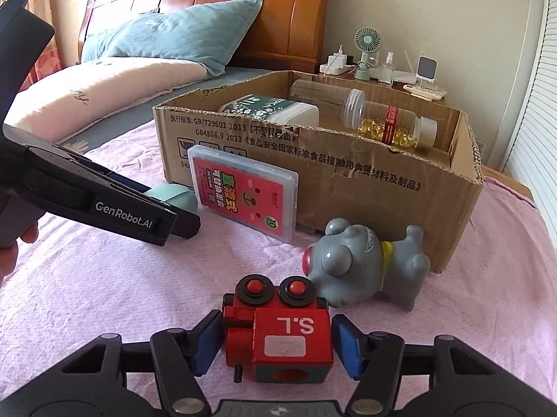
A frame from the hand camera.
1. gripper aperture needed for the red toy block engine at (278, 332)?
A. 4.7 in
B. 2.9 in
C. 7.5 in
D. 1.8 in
D.
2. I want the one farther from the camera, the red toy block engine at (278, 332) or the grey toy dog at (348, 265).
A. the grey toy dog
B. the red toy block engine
A.
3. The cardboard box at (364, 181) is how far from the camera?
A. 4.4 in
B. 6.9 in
B.
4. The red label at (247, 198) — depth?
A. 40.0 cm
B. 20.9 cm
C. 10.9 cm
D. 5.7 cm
B.
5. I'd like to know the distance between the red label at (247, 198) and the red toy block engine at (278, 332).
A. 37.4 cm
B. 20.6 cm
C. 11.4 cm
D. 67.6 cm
C.
